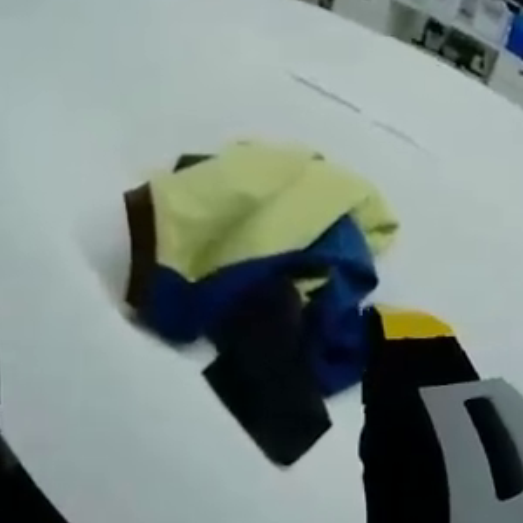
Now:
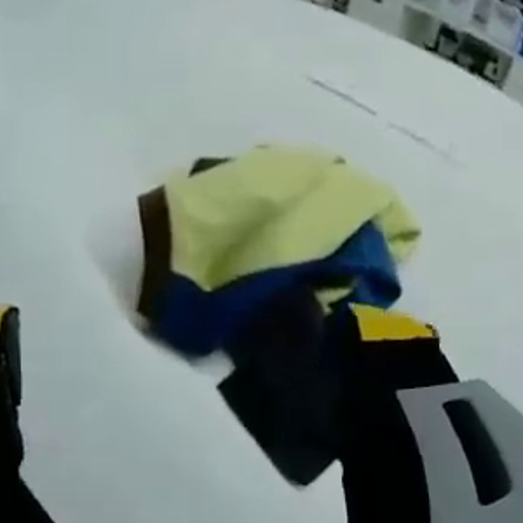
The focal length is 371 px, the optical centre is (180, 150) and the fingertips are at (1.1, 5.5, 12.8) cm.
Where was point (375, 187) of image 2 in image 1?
[353, 182]
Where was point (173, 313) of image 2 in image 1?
[159, 303]
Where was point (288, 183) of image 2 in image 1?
[268, 180]
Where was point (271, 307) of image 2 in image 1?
[249, 298]
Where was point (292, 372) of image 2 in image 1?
[271, 358]
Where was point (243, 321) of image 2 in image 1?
[224, 312]
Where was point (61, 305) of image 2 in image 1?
[50, 298]
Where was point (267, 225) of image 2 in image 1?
[247, 219]
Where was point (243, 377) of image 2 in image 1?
[225, 364]
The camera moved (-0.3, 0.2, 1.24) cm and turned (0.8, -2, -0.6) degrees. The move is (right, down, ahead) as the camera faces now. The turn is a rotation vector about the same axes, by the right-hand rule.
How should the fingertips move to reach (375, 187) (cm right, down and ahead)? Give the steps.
Same point in image 1: (353, 182)
Lens distortion: too large to triangulate
Depth ~ 27.9 cm
Right of the camera ~ 16.4 cm
Down from the camera ~ 3.1 cm
Offset = (right, down, depth) - fingertips = (16.4, 3.1, 27.9) - (1.1, 5.5, 12.8) = (15.3, -2.4, 15.1) cm
Would the fingertips close on that exact spot? no
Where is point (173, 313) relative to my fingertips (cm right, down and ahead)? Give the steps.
Same point in image 1: (159, 303)
Lens distortion: too large to triangulate
Depth ~ 21.0 cm
Right of the camera ~ -0.4 cm
Down from the camera ~ 9.9 cm
Offset = (right, down, depth) - fingertips = (-0.4, 9.9, 21.0) - (1.1, 5.5, 12.8) = (-1.5, 4.4, 8.2) cm
Would the fingertips close on that exact spot? no
